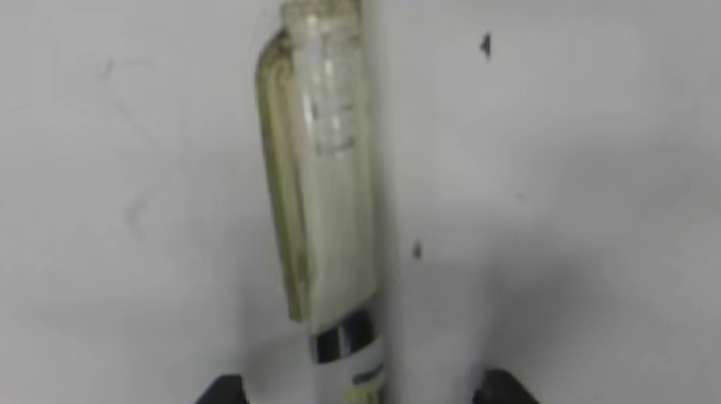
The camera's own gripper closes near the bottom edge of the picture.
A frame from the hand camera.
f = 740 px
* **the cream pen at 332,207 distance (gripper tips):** 34 mm
